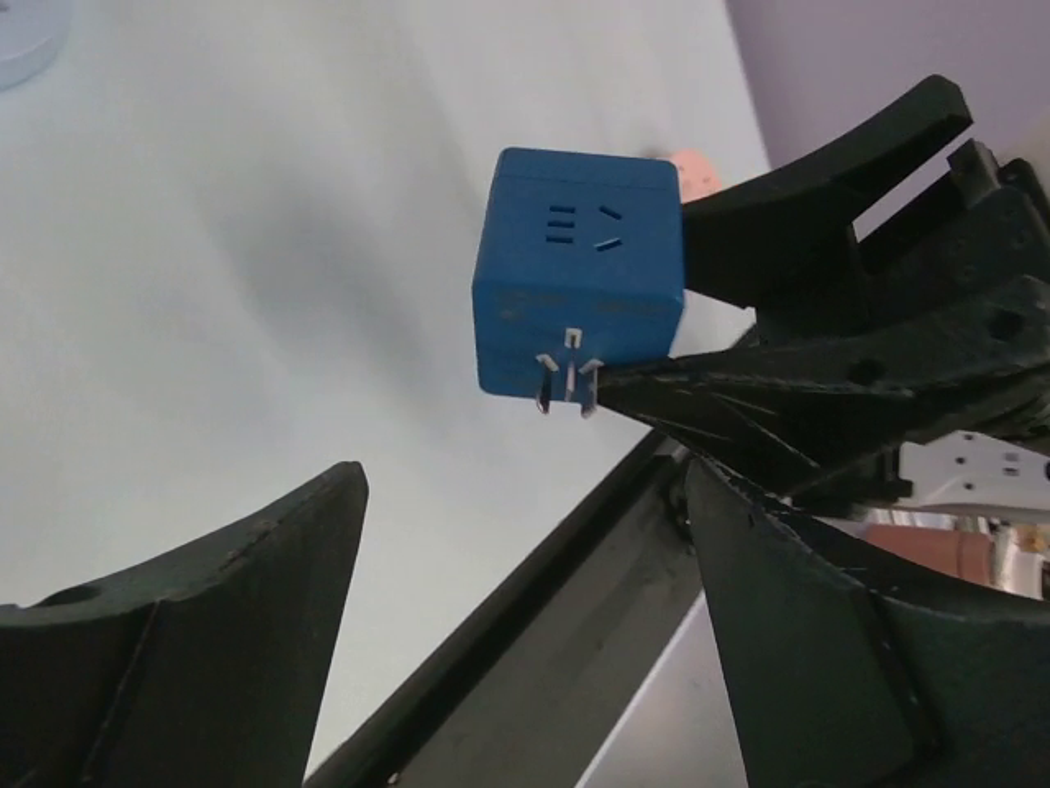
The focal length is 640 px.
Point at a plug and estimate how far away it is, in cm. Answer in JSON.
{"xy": [578, 291], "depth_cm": 17.9}
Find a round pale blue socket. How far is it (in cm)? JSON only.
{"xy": [45, 33], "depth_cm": 22.8}
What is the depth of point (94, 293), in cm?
25.3
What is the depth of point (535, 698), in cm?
41.1
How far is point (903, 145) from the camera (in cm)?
19.9
